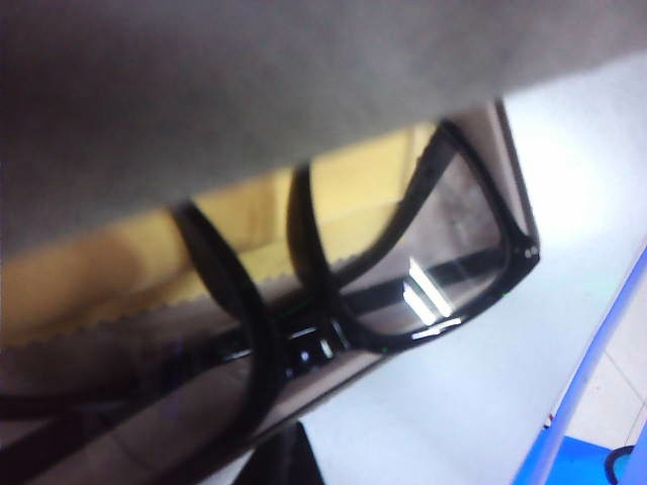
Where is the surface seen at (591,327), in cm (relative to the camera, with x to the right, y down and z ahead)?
(9.5, 3.1, 16.8)

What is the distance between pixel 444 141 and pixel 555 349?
3.24 inches

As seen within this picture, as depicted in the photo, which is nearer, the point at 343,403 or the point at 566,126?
the point at 343,403

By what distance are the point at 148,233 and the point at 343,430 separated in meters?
0.071

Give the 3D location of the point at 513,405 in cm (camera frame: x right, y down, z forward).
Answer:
(5.9, 5.3, 15.0)

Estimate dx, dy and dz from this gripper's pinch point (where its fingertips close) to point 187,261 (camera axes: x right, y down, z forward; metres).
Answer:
(-0.025, -0.034, 0.014)

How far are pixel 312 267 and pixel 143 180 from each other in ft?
0.153

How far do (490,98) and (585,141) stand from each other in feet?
0.151

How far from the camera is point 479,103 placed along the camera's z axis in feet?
0.472

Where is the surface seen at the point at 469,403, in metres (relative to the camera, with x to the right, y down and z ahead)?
(0.042, 0.049, 0.142)

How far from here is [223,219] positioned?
0.368ft

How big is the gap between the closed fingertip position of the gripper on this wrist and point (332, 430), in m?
0.029

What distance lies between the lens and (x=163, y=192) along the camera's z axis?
0.106 m

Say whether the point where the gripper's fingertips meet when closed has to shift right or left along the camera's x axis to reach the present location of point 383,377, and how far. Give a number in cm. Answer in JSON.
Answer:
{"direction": "right", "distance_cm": 2.4}

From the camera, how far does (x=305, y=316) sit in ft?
0.389

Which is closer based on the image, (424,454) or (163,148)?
(163,148)

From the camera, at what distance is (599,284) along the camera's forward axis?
170 millimetres

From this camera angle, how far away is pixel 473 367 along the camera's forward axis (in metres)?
0.142

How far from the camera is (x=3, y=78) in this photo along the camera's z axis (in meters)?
0.092

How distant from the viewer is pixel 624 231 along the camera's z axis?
176 mm

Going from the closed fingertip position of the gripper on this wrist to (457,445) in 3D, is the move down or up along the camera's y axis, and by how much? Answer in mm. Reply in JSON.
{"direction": "down", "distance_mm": 23}

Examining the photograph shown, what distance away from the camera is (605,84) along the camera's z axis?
6.69 inches

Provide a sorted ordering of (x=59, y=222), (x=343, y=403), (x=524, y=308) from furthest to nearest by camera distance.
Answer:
(x=524, y=308), (x=343, y=403), (x=59, y=222)

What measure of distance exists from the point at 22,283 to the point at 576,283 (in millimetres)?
165

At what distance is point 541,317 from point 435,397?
4.9cm

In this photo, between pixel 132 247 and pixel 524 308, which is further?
pixel 524 308

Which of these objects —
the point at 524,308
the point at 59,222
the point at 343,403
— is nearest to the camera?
the point at 59,222
